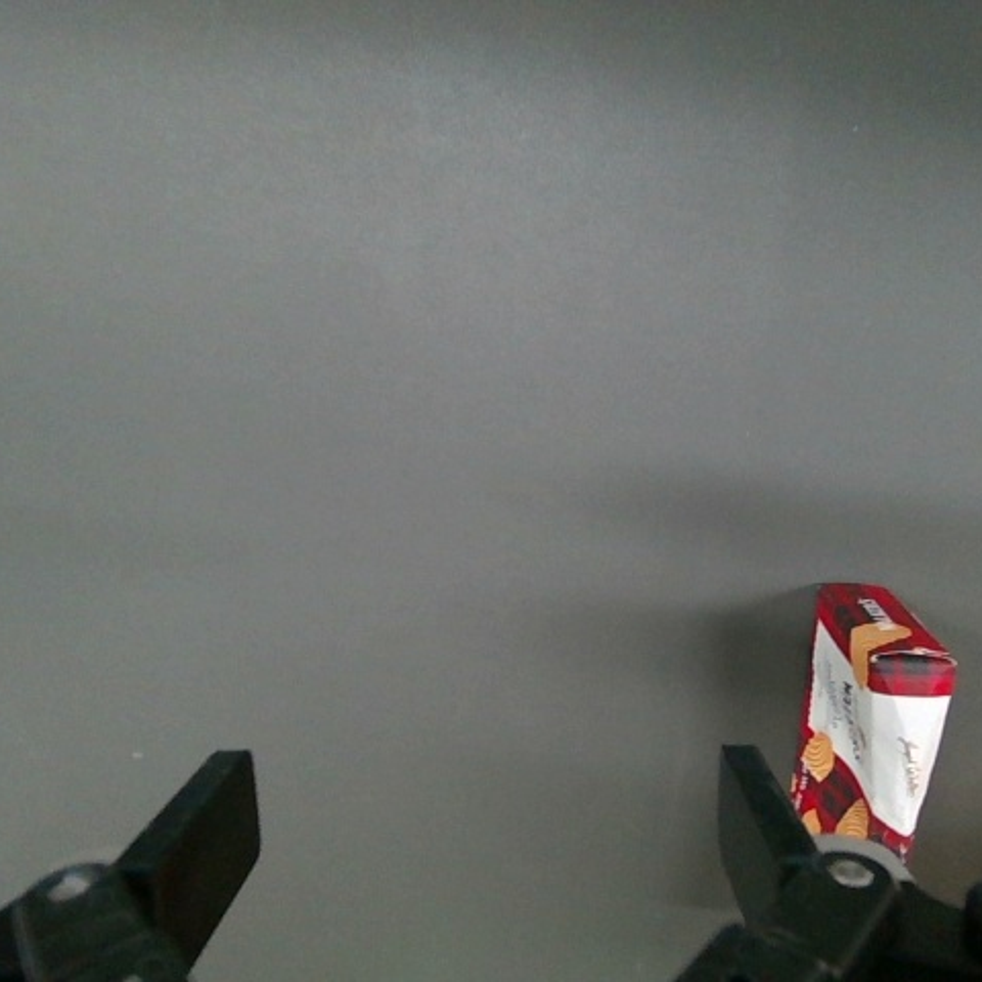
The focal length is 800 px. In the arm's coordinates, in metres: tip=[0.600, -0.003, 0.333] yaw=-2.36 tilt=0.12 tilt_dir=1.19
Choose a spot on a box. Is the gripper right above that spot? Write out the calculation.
Box: at (870, 719)
Spot straight below the gripper: (575, 473)
Gap right in the picture: about 0.156 m
Gap up in the picture: about -0.108 m
Picture right, in the arm's axes = (cos(yaw), sin(yaw)) = (cos(-2.36), sin(-2.36)) = (-0.710, -0.704)
Picture up, in the arm's axes = (-sin(yaw), cos(yaw)) = (0.704, -0.710)
Move = gap right * picture right + gap up * picture up = 0.156 * (-0.710, -0.704) + (-0.108) * (0.704, -0.710) = (-0.187, -0.033) m
Target = tip + move = (0.600, -0.003) + (-0.187, -0.033) = (0.413, -0.036) m
Distance to move = sqrt((-0.187)^2 + (-0.033)^2) = 0.190 m
Lined up (within 0.02 m)? 0.190 >= 0.02, so no
